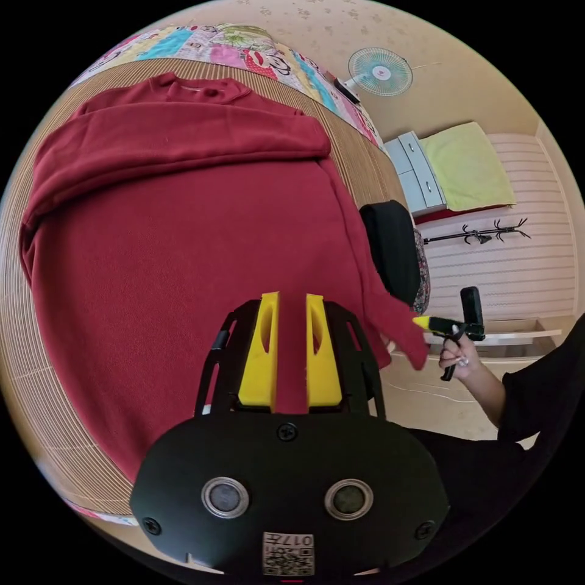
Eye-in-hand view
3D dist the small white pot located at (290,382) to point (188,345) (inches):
No small white pot in view
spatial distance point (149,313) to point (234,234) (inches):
4.2
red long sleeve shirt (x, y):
(183,256)
